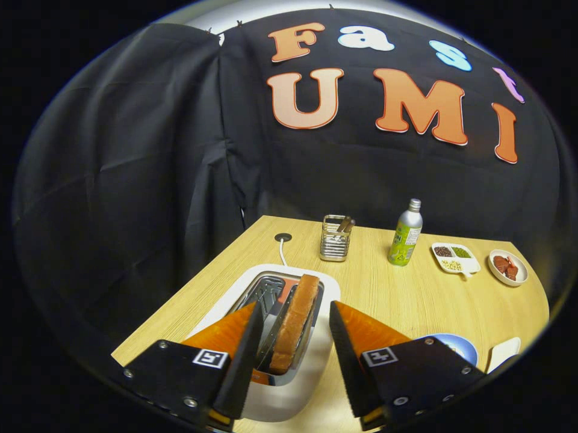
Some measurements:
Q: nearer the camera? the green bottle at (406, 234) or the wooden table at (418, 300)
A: Closer: the wooden table
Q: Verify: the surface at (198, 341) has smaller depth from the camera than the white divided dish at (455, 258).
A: yes
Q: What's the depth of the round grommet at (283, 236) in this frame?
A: Looks like 0.628 m.
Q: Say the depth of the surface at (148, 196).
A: Its depth is about 0.553 m.
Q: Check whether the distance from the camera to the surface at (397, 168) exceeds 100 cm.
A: no
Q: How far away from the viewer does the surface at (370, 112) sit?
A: It's roughly 0.574 m from the lens.
